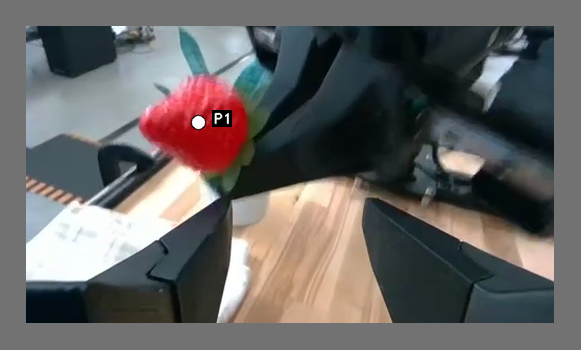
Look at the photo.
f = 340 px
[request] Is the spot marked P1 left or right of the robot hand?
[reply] Measured against the claw, the spot marked P1 lies left.
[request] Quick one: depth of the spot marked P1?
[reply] In camera coordinates, the spot marked P1 has a depth of 10.9cm.
